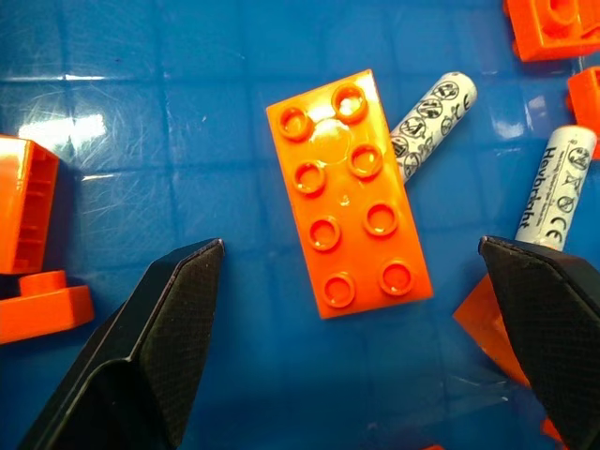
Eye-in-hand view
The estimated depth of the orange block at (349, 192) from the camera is 0.098m.
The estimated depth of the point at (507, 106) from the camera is 0.137m.
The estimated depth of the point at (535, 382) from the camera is 0.079m.
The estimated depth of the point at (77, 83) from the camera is 0.105m.
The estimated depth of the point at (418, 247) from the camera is 0.096m.
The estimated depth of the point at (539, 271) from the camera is 0.078m.
